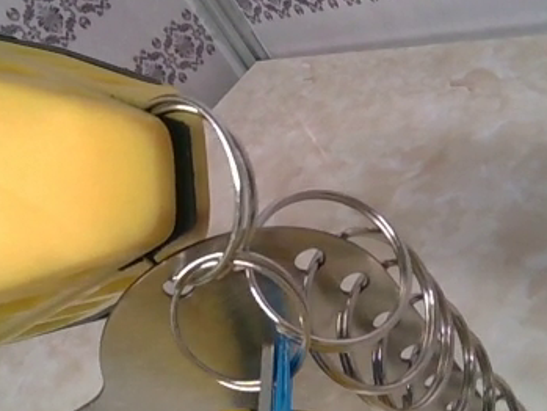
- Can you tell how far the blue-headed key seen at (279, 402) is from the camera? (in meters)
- About 0.081m
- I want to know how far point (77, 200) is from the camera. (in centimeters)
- About 7.2cm
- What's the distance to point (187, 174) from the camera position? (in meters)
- About 0.076m
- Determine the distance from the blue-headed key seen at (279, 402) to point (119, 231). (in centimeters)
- About 3.1cm
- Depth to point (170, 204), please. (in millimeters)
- About 75mm
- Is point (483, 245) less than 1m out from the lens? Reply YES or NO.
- YES
